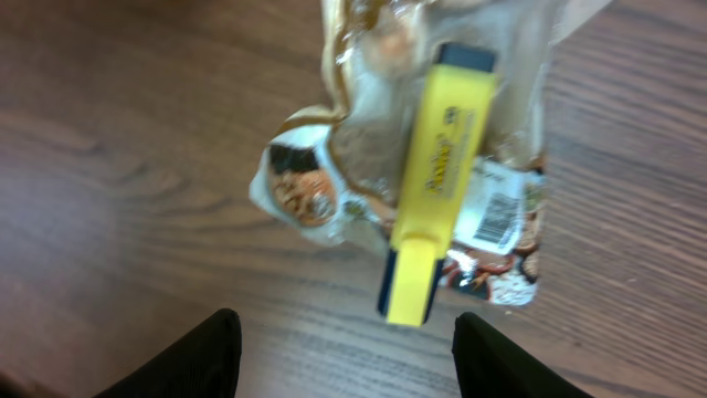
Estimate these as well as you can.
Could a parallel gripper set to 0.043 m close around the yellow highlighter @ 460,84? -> Yes
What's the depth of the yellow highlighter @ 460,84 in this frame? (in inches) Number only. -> 5.3
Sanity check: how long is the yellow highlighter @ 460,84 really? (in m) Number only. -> 0.115
